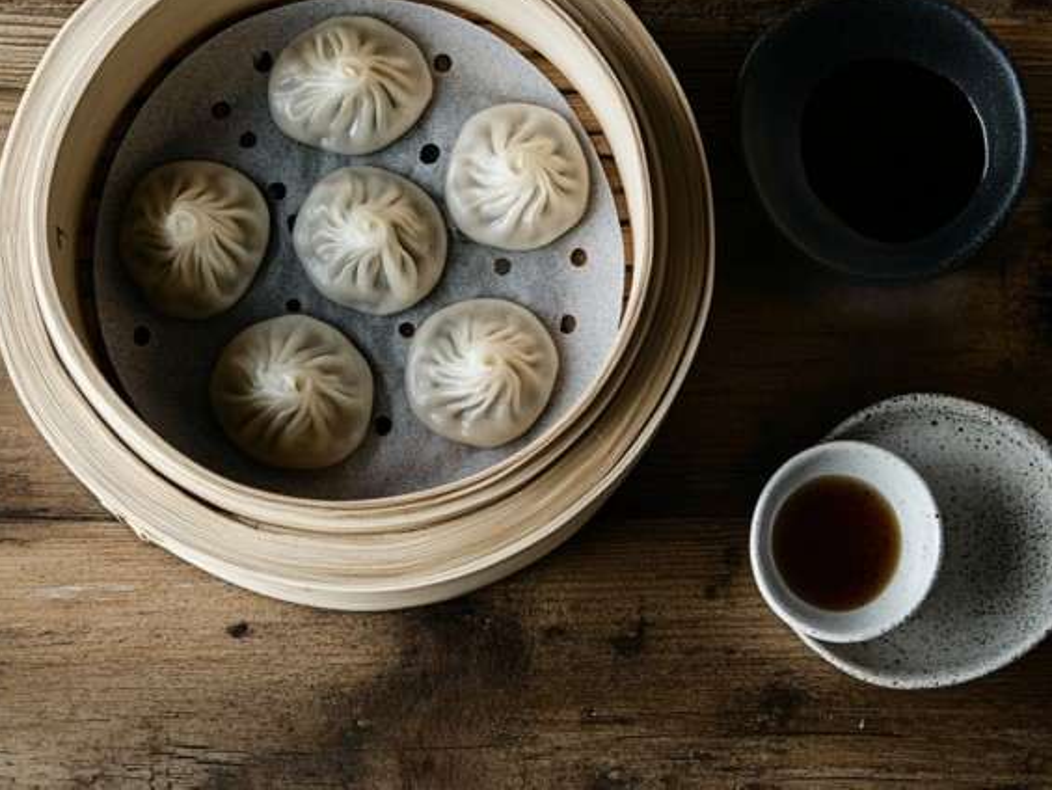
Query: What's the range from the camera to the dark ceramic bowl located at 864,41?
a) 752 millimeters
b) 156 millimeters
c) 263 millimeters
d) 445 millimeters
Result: a
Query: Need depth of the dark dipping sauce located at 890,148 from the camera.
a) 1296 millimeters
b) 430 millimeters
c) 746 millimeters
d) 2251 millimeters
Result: c
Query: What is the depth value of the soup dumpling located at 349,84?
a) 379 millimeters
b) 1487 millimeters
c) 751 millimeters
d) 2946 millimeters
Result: c
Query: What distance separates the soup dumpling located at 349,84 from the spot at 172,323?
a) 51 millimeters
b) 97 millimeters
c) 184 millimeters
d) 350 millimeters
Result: b
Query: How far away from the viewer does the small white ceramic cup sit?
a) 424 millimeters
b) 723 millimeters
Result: b
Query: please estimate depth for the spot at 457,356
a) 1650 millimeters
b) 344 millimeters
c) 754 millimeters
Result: c
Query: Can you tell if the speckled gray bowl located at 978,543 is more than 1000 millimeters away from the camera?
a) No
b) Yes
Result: a
